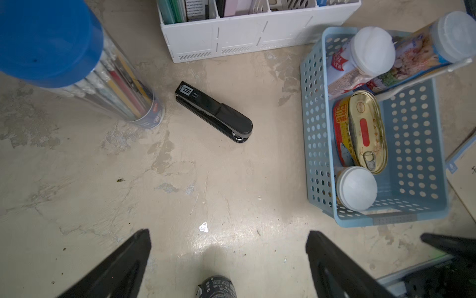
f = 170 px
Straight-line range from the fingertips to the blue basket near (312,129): 26.8 centimeters.
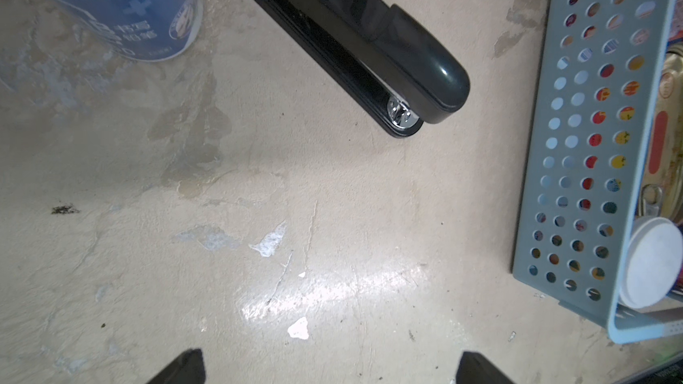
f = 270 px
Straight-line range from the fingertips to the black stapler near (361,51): 15.0 centimeters.
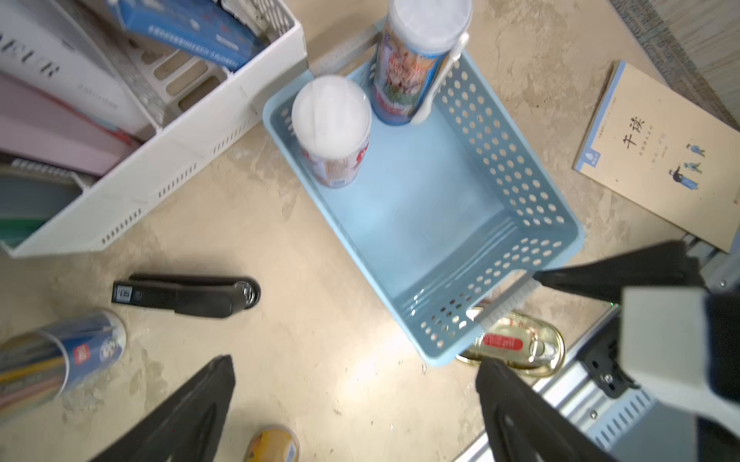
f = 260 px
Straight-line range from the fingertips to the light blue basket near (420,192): 27.2 centimeters.
